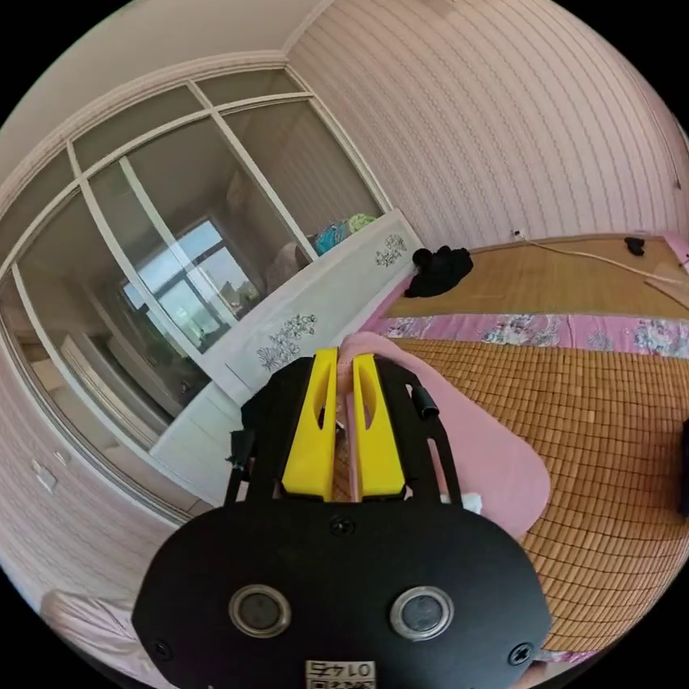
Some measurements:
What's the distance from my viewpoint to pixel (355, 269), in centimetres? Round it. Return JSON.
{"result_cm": 153}
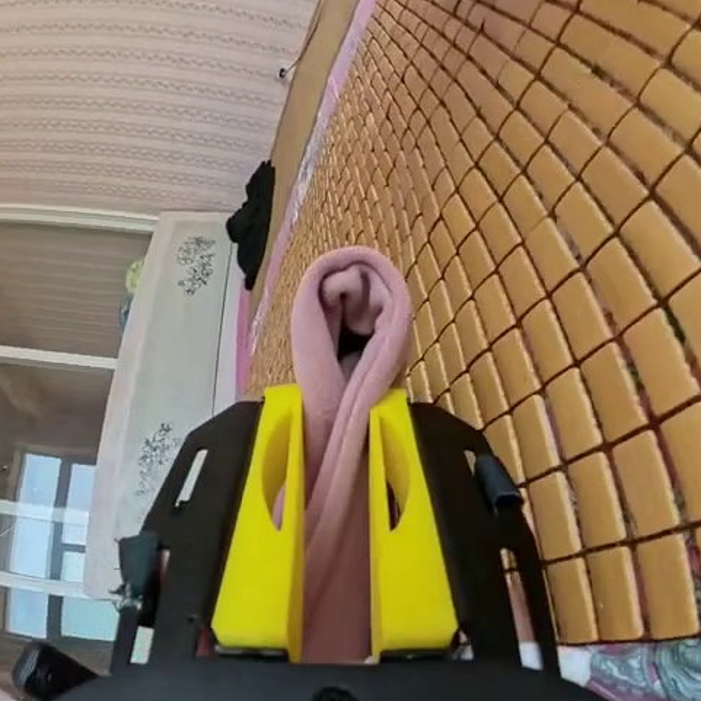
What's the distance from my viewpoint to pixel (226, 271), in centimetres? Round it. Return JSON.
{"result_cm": 191}
